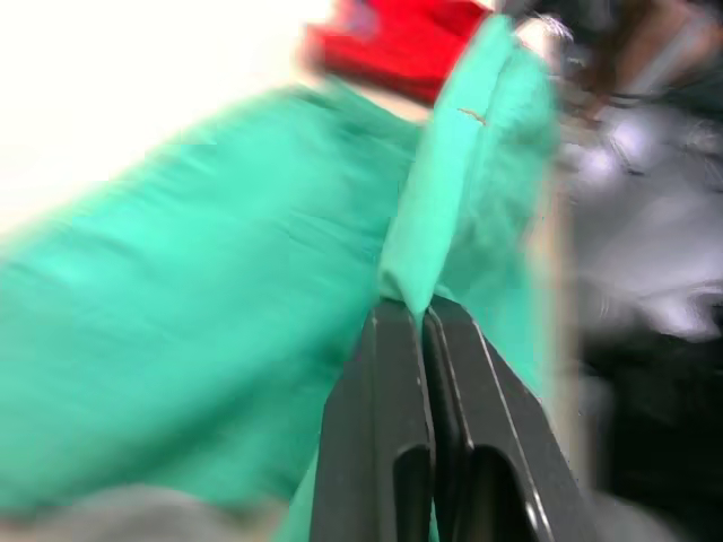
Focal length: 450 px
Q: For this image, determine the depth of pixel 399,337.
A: Approx. 7.1 cm
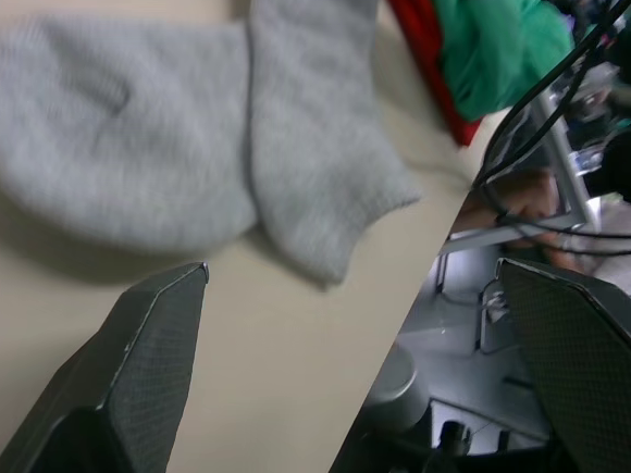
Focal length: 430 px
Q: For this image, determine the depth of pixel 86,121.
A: Approx. 11.1 cm
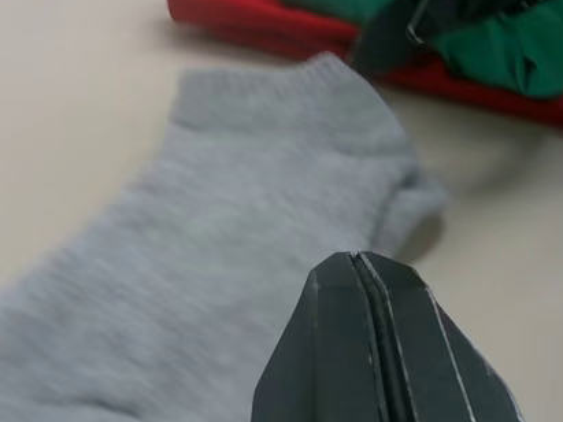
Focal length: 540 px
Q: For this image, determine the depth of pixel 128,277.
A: Approx. 12.9 cm
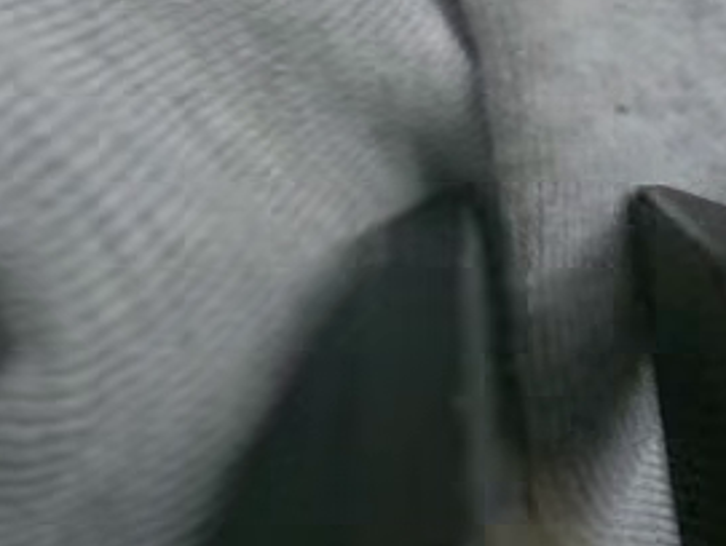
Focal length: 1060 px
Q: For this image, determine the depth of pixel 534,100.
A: Approx. 9.7 cm
